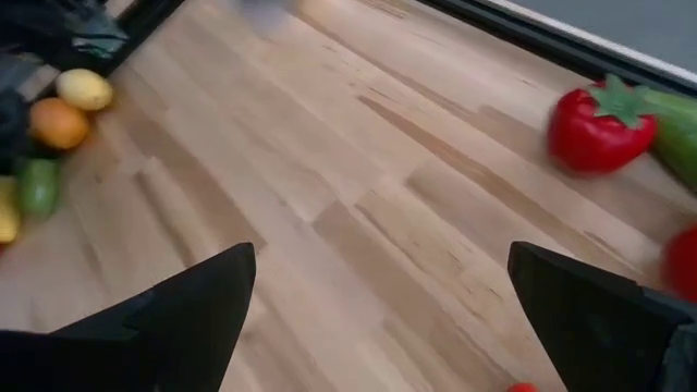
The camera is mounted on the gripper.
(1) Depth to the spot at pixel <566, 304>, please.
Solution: about 82 mm
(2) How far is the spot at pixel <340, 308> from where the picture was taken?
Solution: about 318 mm
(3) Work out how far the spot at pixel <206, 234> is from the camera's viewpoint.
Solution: about 395 mm
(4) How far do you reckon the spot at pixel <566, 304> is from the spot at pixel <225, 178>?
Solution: about 392 mm
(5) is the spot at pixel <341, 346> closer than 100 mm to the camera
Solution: nope
